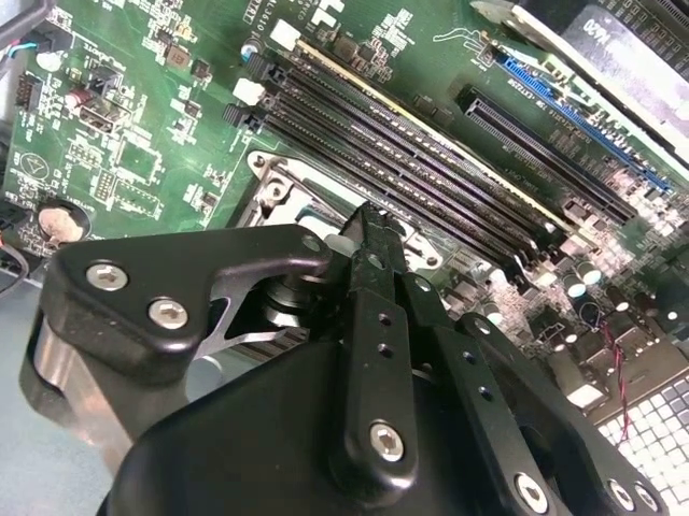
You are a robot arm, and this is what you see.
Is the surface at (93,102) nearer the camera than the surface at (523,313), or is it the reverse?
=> The surface at (93,102)
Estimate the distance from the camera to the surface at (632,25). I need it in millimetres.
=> 149 millimeters
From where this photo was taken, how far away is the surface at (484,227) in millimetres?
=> 193 millimeters
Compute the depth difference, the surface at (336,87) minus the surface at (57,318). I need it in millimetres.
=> 97 millimeters
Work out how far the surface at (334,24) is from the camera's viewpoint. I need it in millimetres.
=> 153 millimeters
